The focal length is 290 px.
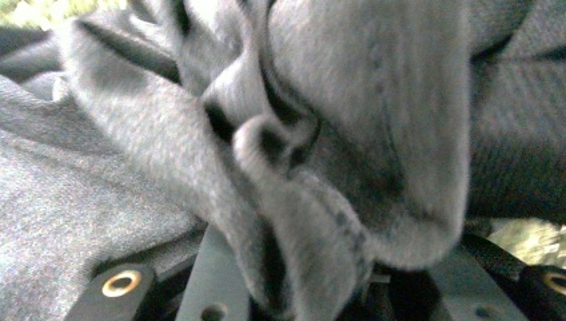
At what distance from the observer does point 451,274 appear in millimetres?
60

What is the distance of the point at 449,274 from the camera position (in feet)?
0.197

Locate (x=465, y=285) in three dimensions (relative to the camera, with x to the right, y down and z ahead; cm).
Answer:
(3.6, 2.5, 5.8)

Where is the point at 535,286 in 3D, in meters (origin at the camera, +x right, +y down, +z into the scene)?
(0.050, 0.025, 0.057)

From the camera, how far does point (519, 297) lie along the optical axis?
0.061 meters

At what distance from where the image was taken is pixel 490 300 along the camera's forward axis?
0.177 ft

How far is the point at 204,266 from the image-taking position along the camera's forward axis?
2.54 inches

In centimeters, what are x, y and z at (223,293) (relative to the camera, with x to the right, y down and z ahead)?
(-1.2, 2.6, 5.7)

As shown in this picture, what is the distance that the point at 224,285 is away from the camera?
2.34 inches

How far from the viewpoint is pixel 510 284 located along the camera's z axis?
2.53 inches

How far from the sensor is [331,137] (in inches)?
2.95

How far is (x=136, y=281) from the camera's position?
60 mm
